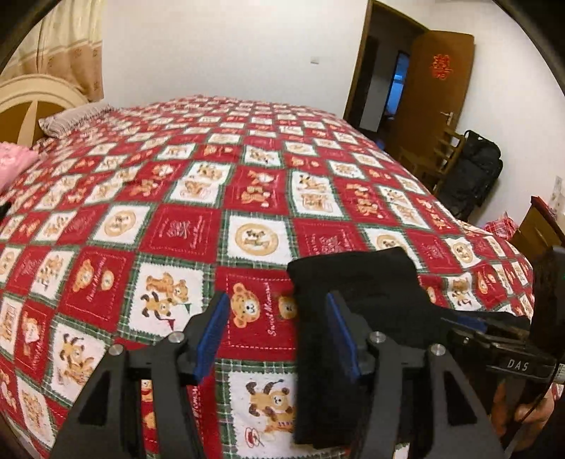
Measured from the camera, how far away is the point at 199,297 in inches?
7.58

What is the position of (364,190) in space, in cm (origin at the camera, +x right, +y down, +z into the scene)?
(17.5, -9.9, 39.6)

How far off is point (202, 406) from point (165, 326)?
0.258 ft

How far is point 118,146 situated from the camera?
18.35 inches

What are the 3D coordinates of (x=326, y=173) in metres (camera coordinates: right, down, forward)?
(0.104, -0.140, 0.427)

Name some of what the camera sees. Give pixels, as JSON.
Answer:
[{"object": "wooden door", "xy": [437, 92]}, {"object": "black bag", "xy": [473, 170]}]

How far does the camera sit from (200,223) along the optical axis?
0.27 m

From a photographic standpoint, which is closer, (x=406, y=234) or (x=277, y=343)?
(x=277, y=343)

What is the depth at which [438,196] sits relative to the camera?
5.207 ft

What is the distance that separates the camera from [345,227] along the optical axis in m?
0.30

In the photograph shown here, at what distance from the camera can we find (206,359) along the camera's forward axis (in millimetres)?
73

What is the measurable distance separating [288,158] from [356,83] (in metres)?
2.20

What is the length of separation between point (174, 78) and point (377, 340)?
93.47 inches

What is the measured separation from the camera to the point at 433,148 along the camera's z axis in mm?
1617

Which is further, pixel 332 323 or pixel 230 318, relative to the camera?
pixel 230 318

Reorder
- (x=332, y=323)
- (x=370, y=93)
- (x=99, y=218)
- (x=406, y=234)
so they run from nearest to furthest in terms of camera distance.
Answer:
(x=332, y=323), (x=99, y=218), (x=406, y=234), (x=370, y=93)

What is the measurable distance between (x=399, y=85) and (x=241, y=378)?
483.5 cm

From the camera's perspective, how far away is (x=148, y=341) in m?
0.15
